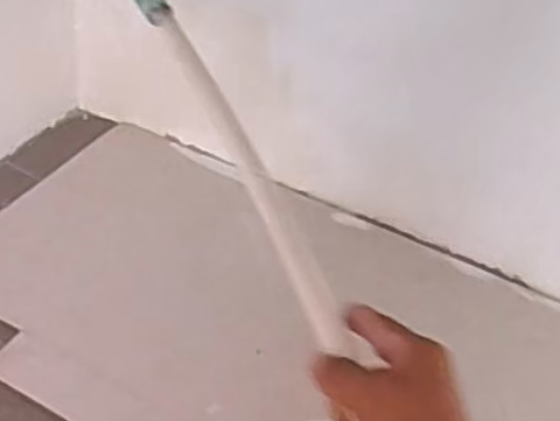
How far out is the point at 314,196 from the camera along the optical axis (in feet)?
3.659

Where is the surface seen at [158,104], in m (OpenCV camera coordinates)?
(-0.189, -0.165, 1.220)

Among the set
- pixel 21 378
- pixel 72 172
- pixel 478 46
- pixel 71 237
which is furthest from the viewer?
pixel 72 172

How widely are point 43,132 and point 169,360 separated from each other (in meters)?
0.507

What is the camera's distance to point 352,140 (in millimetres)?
1067

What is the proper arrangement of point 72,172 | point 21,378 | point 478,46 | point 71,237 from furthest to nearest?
point 72,172 > point 71,237 > point 478,46 > point 21,378

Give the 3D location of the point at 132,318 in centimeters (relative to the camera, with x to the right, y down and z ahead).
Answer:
(-17.1, 12.6, 91.2)

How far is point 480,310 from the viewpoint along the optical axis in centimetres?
100.5

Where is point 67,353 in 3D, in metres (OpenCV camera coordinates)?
(-0.237, 0.159, 0.874)

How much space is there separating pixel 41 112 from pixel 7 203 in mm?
177

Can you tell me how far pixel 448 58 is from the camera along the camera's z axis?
37.84 inches

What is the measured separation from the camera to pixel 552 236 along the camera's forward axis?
0.989m

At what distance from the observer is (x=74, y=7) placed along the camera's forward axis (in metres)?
1.149

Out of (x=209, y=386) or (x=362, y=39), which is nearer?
(x=209, y=386)

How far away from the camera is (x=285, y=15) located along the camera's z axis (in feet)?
3.359

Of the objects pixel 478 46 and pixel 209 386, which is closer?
pixel 209 386

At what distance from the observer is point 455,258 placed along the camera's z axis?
3.422 feet

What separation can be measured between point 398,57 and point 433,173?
0.157m

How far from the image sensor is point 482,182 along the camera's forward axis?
3.290 feet

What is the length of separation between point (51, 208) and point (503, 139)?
0.601m

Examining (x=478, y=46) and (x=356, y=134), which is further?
(x=356, y=134)

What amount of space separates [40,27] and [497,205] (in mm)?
694

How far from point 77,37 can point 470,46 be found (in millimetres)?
588
